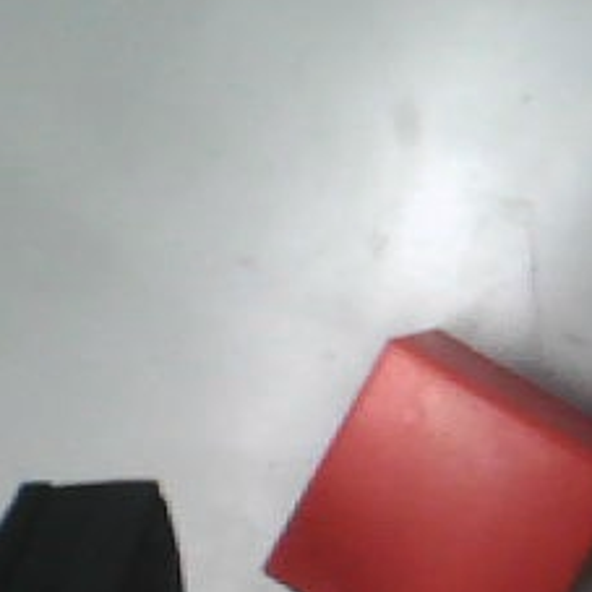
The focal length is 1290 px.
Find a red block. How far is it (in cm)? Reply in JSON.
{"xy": [457, 517], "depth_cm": 16.2}
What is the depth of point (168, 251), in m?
0.205
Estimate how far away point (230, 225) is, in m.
0.203
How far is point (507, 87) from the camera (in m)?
0.194
